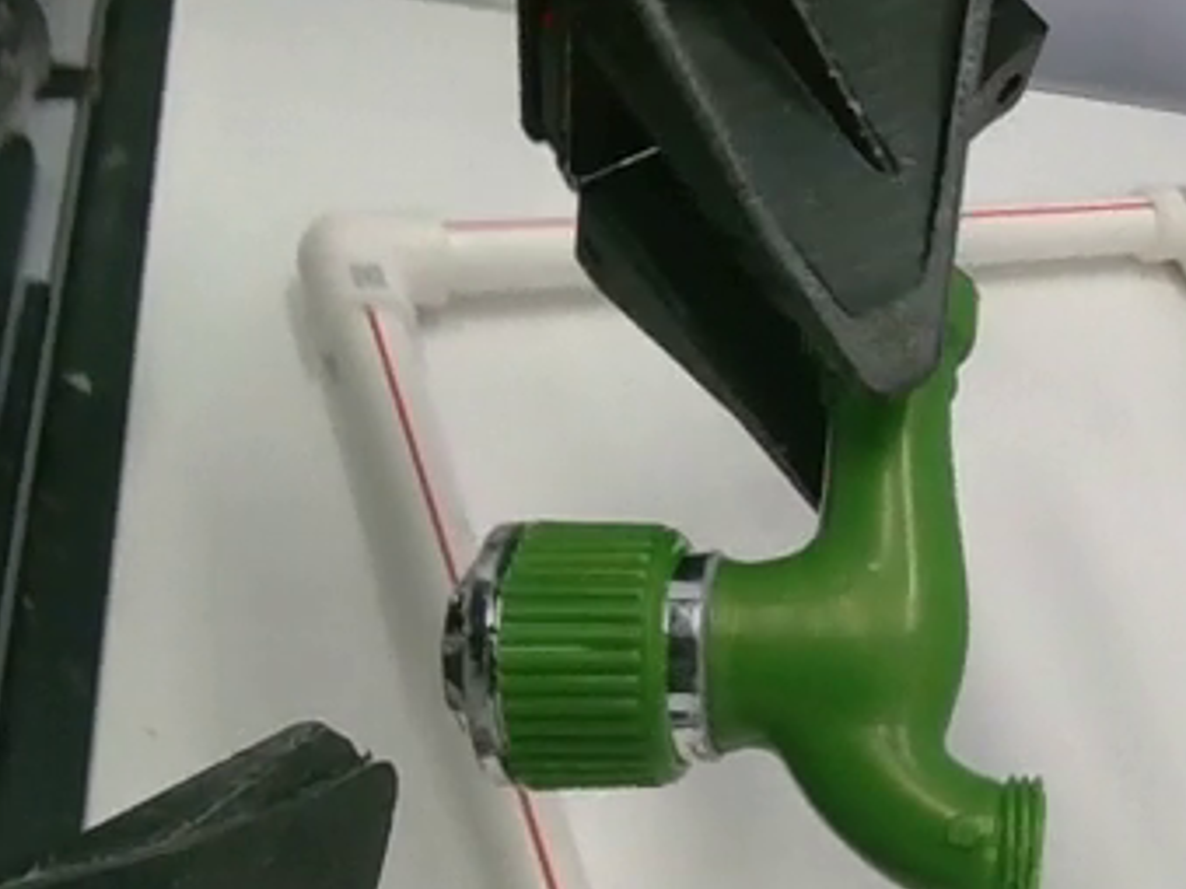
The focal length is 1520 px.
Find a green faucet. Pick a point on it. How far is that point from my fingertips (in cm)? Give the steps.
Where the fingertips would meet: pixel (795, 773), depth ≈ 14.9 cm
Green faucet: pixel (641, 656), depth ≈ 20.5 cm
Ahead = object depth - fingertip depth = 20.5 - 14.9 = 5.6 cm
Right of the fingertips ≈ -2.2 cm
Down from the fingertips ≈ -0.9 cm
Distance = sqrt(ahead^2 + right^2 + down^2) = sqrt(5.6^2 + (-2.2)^2 + (-0.9)^2) = 6.1 cm
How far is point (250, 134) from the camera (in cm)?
57.0
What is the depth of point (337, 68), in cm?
60.6
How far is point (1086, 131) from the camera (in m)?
0.737
